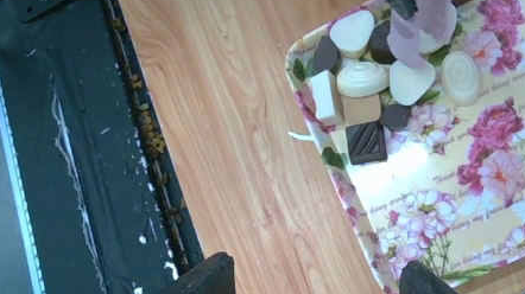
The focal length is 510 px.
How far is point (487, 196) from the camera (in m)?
0.34
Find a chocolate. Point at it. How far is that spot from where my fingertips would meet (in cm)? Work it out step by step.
Where the fingertips would meet: pixel (315, 268), depth ≈ 14.9 cm
Chocolate: pixel (367, 138), depth ≈ 35.4 cm
Ahead = object depth - fingertip depth = 35.4 - 14.9 = 20.5 cm
Right of the fingertips ≈ 2.8 cm
Down from the fingertips ≈ -6.6 cm
Distance = √(ahead² + right² + down²) = √(20.5² + 2.8² + (-6.6)²) = 21.7 cm
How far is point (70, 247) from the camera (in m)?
0.42
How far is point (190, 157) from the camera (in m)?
0.41
